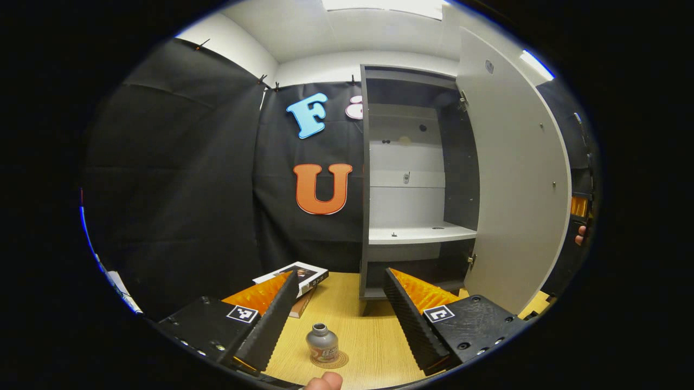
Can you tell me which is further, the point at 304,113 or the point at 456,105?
the point at 304,113

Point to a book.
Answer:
(297, 275)

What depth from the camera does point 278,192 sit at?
2.829 ft

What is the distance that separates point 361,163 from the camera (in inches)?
34.33

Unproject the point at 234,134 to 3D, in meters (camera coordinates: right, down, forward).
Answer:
(-0.589, -0.371, 0.727)

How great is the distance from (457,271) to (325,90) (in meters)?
1.29

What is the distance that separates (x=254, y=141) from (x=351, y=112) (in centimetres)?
59.0

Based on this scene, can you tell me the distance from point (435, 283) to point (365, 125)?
58.5 centimetres

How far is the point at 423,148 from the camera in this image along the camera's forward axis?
2.207 feet

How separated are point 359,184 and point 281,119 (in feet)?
2.13

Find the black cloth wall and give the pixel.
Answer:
(179,178)

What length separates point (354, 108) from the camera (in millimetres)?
912

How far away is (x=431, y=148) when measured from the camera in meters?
0.67

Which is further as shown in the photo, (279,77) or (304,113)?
(279,77)

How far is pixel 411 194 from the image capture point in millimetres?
671

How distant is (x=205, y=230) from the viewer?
613 mm

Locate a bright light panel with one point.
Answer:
(390,6)

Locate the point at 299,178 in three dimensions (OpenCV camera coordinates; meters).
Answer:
(-0.239, -0.104, 0.869)

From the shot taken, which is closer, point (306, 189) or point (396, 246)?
point (396, 246)

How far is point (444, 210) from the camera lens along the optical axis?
26.03 inches
